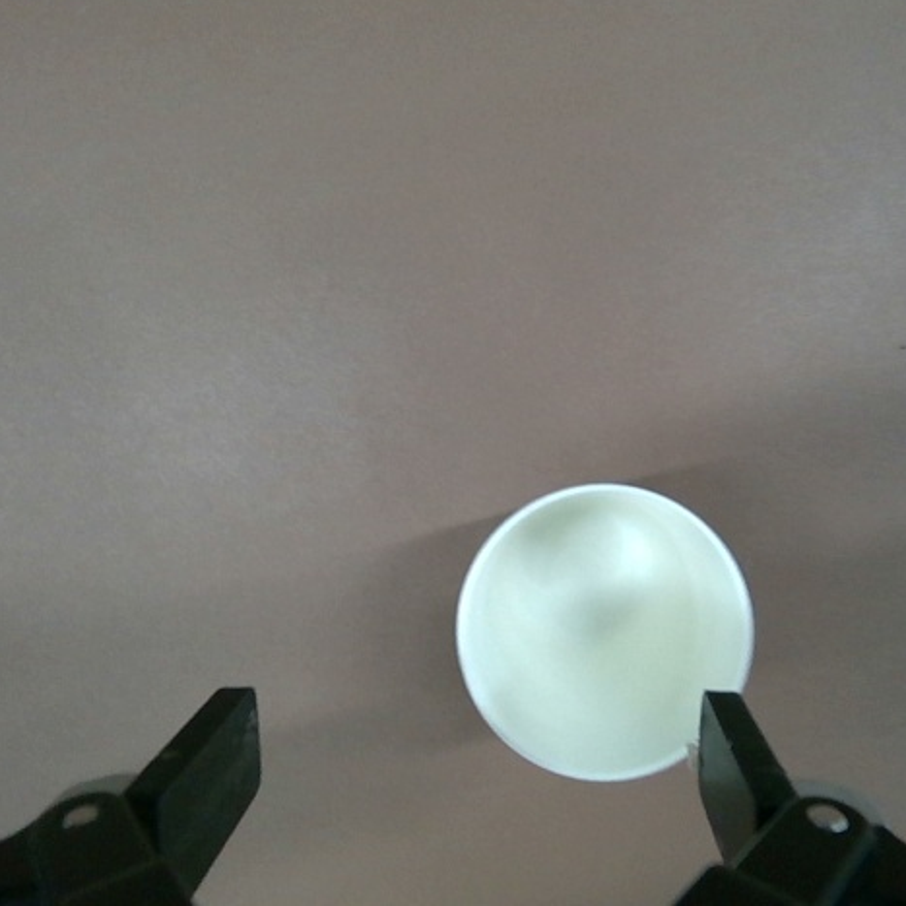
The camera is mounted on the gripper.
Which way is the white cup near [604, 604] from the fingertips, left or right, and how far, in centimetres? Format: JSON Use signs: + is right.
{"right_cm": 3.8}
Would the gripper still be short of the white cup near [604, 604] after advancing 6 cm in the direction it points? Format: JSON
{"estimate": true}
